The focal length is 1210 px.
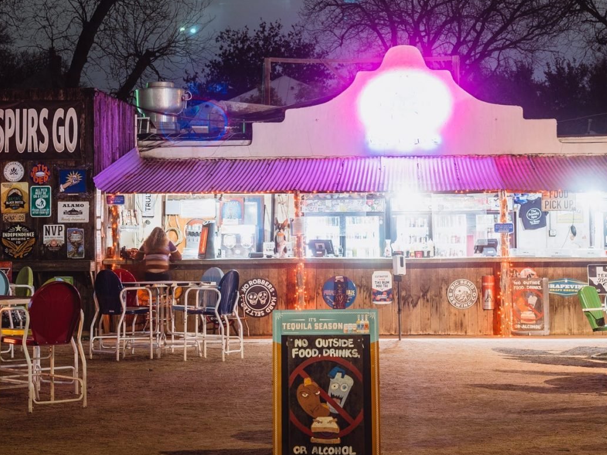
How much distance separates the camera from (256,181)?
18541 mm

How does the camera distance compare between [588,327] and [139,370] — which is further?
[588,327]

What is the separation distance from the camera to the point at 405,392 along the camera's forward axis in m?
11.2

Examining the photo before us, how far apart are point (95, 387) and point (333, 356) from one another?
16.8 ft

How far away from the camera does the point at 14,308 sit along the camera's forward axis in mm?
15665

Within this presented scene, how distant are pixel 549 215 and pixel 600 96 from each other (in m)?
26.5

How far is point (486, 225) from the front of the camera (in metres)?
18.8

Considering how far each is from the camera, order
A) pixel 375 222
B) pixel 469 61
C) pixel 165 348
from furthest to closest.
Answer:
pixel 469 61 > pixel 375 222 > pixel 165 348

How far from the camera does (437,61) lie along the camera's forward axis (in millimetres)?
21720

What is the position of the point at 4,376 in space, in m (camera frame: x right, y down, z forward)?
(-2.85, 1.41, 11.65)

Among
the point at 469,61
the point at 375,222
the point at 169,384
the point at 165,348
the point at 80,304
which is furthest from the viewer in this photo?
the point at 469,61

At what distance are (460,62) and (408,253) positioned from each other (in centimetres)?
2085

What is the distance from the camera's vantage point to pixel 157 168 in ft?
64.0

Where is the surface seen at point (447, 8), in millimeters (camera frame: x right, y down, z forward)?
(4714, -7151, 38908)

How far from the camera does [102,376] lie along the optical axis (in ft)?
41.6

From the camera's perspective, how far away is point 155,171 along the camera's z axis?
1939cm

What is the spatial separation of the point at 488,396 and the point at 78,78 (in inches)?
1030

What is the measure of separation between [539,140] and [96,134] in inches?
277

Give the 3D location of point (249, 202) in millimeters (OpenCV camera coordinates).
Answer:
(-867, -413, 19291)

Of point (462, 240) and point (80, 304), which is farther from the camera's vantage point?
point (462, 240)

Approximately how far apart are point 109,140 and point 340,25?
2195cm

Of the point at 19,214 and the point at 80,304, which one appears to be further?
the point at 19,214

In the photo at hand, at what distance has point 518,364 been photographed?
13908mm
